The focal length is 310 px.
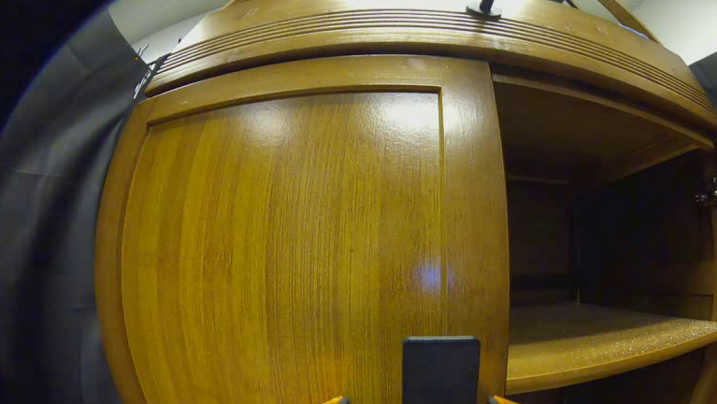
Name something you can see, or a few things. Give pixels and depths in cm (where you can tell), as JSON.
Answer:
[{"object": "shoe cabinet", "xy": [432, 27]}, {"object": "wooden shelf", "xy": [601, 342], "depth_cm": 14.8}]

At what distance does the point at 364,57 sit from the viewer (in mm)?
170

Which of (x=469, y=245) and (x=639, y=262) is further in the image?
(x=639, y=262)

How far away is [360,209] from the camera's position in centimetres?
14.6

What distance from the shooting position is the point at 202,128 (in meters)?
0.172

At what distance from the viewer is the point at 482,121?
0.497 ft

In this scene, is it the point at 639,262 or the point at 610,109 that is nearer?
the point at 610,109

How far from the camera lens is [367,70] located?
166mm

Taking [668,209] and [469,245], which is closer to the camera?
[469,245]

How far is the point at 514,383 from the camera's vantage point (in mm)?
116

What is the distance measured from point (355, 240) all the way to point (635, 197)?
37.8 cm

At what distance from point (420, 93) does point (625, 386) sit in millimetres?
486

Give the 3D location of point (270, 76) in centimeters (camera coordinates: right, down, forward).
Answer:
(-6.0, -9.4, 17.4)

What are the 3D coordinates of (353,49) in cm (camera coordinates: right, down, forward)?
(-0.9, -11.6, 17.6)

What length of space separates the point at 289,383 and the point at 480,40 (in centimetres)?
25.9

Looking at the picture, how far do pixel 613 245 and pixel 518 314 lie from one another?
0.191 metres

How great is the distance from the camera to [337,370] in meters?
0.125

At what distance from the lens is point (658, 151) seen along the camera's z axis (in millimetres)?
194
